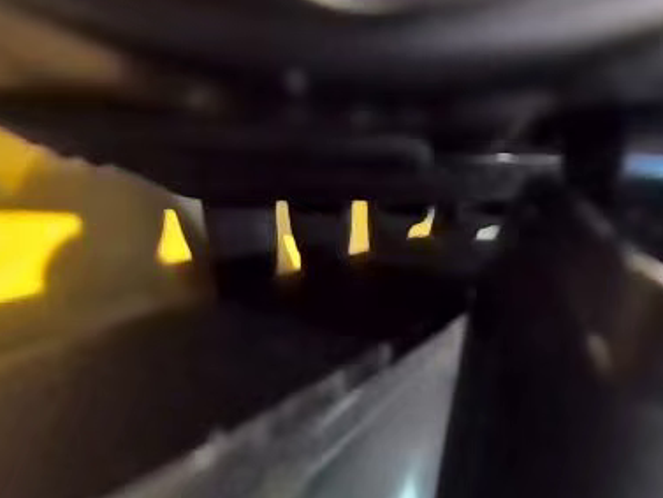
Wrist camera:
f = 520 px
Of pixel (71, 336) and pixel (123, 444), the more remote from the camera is pixel (71, 336).
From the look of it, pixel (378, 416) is 92mm from the camera.
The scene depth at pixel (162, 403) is 73mm.
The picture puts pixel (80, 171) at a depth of 101mm.
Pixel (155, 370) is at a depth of 82mm.
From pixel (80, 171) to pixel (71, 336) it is 32mm.
